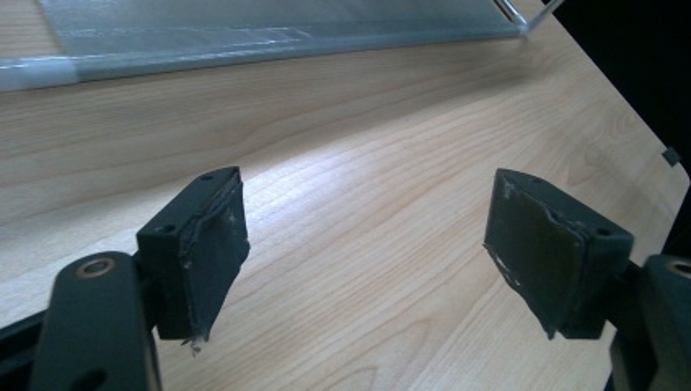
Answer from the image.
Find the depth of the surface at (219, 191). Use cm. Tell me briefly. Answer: The depth of the surface at (219, 191) is 8.9 centimetres.
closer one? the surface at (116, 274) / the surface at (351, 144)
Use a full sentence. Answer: In the depth comparison of the surface at (116, 274) and the surface at (351, 144), the closer one is the surface at (116, 274).
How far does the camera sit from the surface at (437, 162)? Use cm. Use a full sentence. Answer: The distance from the camera to the surface at (437, 162) is 23.7 centimetres.
